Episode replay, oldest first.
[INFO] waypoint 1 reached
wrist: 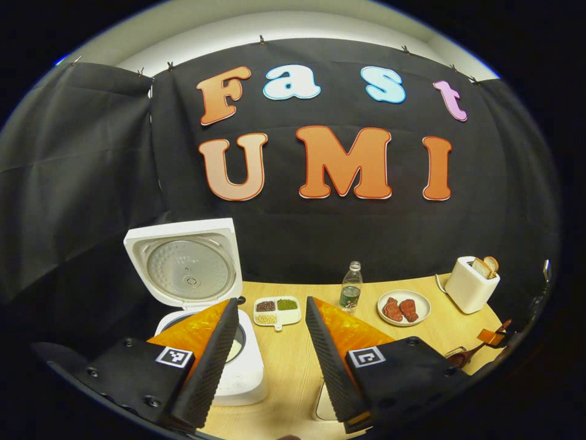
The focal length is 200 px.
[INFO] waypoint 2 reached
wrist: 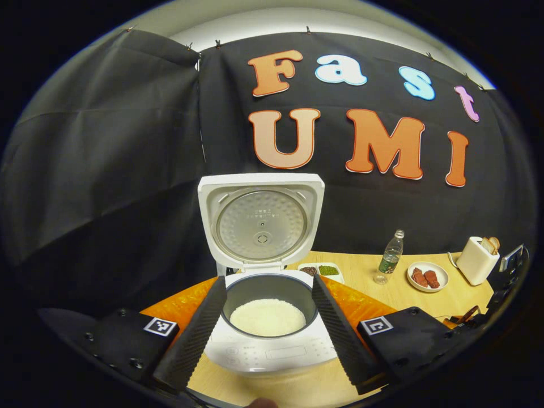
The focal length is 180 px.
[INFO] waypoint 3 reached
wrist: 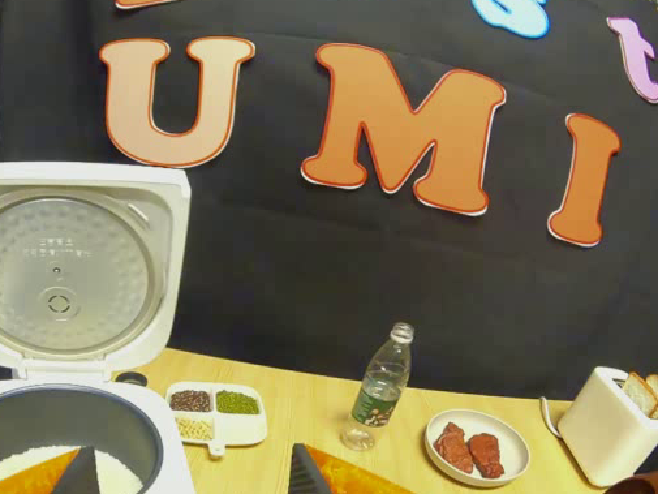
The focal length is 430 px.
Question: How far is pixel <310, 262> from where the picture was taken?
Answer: It's about 0.832 metres away.

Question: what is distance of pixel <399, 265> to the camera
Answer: That's 0.829 metres.

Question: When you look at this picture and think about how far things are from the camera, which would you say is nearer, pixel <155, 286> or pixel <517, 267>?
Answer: Pixel <155, 286>.

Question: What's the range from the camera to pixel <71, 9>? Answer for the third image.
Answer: It's about 0.729 metres away.

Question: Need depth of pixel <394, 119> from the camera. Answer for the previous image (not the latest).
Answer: The camera is 0.584 metres from pixel <394, 119>.

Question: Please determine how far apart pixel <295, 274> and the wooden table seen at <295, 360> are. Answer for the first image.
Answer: They're about 0.514 metres apart.

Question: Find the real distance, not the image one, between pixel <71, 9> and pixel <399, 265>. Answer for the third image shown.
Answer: 1.018 metres or so.

